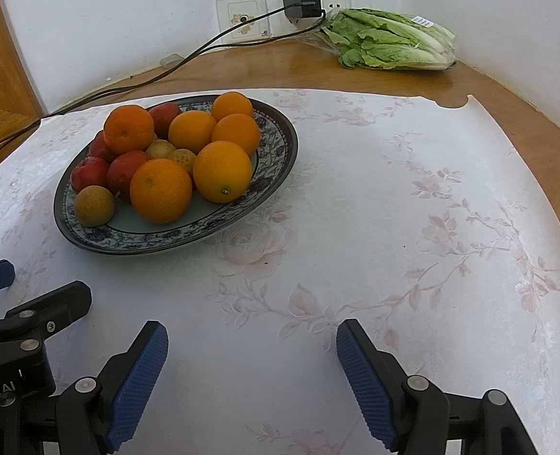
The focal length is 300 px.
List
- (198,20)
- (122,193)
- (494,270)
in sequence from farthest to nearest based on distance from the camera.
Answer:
(198,20)
(122,193)
(494,270)

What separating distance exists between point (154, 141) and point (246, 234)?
9.5 centimetres

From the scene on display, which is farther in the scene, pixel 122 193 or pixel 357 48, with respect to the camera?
pixel 357 48

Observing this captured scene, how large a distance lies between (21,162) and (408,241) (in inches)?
15.55

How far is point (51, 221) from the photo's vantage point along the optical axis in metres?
0.178

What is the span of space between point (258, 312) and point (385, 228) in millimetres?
84

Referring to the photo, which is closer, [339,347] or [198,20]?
[339,347]

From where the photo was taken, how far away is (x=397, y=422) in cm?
6.1

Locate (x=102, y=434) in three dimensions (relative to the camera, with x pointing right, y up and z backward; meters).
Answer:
(-0.043, -0.051, -0.050)

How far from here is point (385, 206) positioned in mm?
171

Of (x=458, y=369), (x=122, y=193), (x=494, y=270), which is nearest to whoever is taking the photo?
(x=458, y=369)

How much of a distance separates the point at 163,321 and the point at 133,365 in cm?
5.3

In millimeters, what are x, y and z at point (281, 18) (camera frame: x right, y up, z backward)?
(12, 381, -444)

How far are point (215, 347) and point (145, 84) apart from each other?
1.300 feet

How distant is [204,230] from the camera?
14.6cm

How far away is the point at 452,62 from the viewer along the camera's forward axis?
32.7 centimetres

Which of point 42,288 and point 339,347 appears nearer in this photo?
point 339,347

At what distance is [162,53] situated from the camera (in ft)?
1.349

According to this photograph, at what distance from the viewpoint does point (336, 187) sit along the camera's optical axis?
183 millimetres

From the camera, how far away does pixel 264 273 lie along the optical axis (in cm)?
14.5

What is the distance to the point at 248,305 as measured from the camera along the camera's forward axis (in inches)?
5.26

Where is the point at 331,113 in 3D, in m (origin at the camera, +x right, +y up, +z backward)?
(0.048, 0.103, -0.251)

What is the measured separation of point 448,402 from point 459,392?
5.5 centimetres
